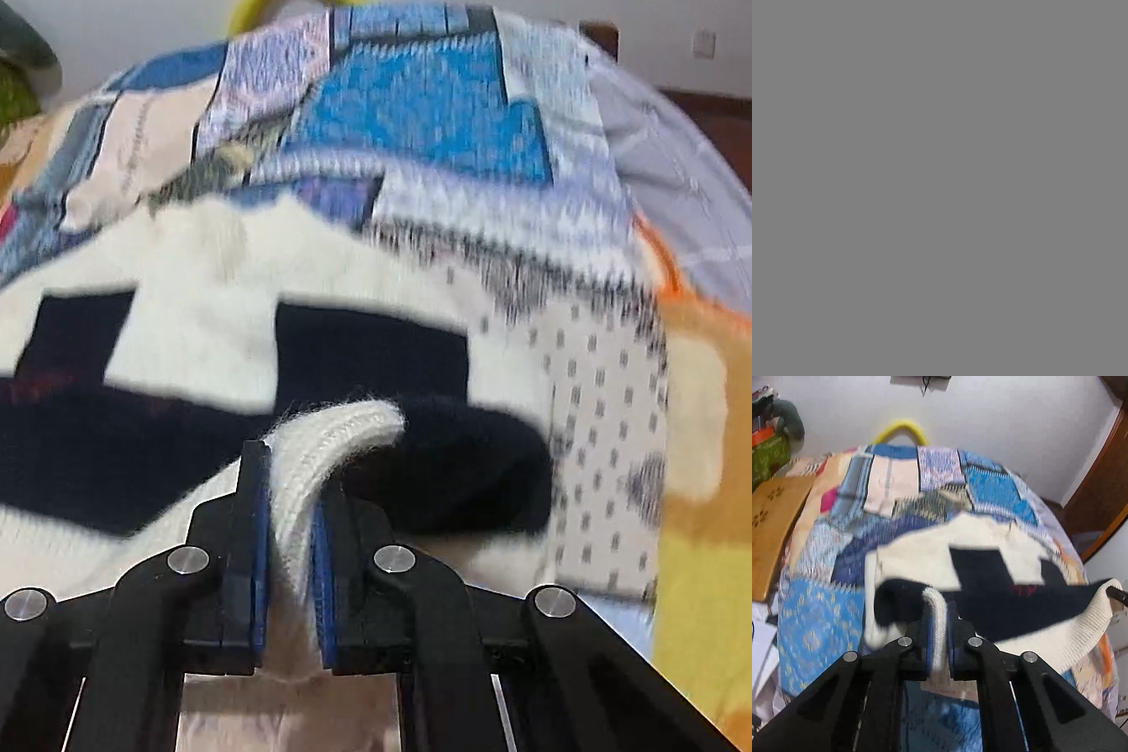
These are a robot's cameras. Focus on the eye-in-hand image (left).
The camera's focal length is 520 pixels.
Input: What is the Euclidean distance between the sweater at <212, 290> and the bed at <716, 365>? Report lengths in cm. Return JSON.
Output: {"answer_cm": 34.4}
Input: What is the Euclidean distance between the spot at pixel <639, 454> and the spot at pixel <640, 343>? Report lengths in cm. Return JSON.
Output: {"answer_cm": 7.8}
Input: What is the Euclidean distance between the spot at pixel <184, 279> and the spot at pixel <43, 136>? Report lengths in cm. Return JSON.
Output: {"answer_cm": 63.7}
